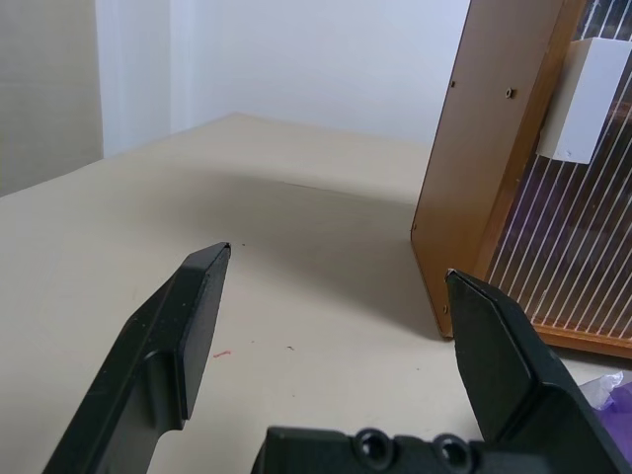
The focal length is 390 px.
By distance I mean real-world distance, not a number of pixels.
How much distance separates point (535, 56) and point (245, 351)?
0.621ft

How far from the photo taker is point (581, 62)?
0.153m

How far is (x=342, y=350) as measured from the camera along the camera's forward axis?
0.202 m

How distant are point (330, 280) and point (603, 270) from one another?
15.6cm

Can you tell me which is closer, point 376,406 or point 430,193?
point 376,406

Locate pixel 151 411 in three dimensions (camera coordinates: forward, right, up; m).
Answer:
(0.069, -0.029, -0.031)

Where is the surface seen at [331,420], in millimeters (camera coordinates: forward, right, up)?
(160, 6, -75)

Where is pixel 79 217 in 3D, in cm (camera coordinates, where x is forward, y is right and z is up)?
(30.0, -18.4, 1.6)

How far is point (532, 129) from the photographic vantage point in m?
0.171

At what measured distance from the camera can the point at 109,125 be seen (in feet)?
2.534

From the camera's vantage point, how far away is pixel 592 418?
0.063 metres

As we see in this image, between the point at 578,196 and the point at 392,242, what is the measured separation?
0.158m

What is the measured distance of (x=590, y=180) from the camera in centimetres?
18.4

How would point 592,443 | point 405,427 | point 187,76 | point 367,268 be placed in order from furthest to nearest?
point 187,76, point 367,268, point 405,427, point 592,443

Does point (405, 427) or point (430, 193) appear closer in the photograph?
point (405, 427)

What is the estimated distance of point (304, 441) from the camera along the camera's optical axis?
6.0 centimetres

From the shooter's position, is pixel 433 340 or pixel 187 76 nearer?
pixel 433 340

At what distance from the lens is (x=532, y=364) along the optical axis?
0.070 m

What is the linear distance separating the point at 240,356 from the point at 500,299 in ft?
0.443

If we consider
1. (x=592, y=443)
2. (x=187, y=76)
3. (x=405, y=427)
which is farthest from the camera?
(x=187, y=76)

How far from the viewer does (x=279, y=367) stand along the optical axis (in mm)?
185

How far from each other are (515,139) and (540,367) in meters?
0.135

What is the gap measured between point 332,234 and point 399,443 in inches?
10.68
